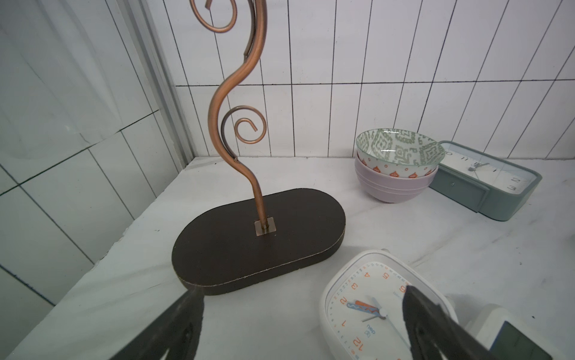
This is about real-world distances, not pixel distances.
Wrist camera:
[request] How distant is the spot at pixel x=108, y=98 from the spot at pixel x=118, y=13?
[reply] 137 millimetres.
[request] The spot at pixel x=118, y=13 vs the spot at pixel x=246, y=235: is the first one nearer the camera? Return a boolean.
[reply] False
[request] Depth reading at the spot at pixel x=293, y=103?
[reply] 420 millimetres.
[request] Which is farther out, the spot at pixel x=462, y=205 or the spot at pixel x=352, y=79?
[reply] The spot at pixel x=352, y=79.
[request] What's the depth of the spot at pixel x=459, y=43 in this frame?
[reply] 343 millimetres.
[request] In this picture, how far from the camera is the spot at pixel x=108, y=98?
[reply] 310 millimetres.
